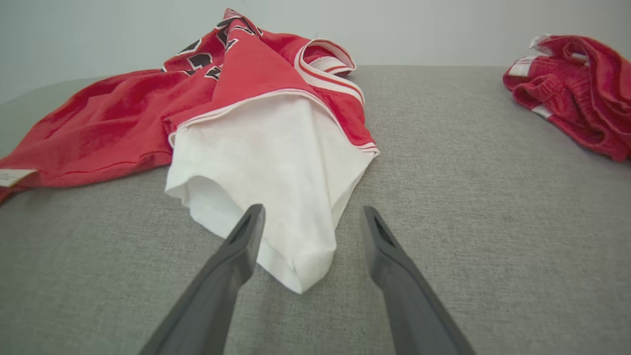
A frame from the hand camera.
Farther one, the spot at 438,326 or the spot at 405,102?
Looks like the spot at 405,102.
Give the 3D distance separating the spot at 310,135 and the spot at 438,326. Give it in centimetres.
That's roughly 11.8 cm.
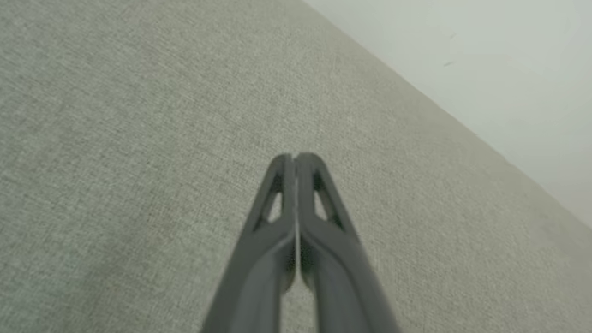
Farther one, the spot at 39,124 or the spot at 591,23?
Looks like the spot at 591,23.
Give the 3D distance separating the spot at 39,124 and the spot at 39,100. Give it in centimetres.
That's roughly 1.1 cm.
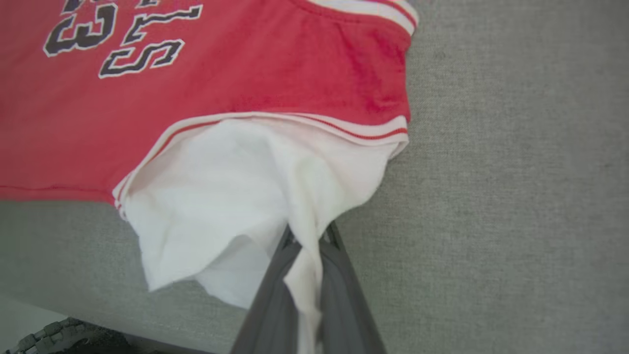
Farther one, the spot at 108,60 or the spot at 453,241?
Looks like the spot at 108,60.
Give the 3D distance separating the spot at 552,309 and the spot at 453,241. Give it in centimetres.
That's roughly 5.1 cm.
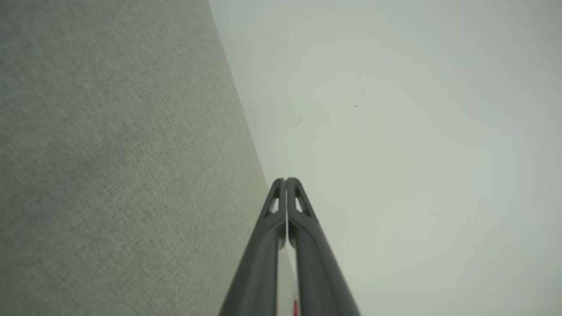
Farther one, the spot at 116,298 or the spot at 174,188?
Looks like the spot at 174,188.
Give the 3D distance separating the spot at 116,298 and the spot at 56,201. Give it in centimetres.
That's roughly 6.8 cm.
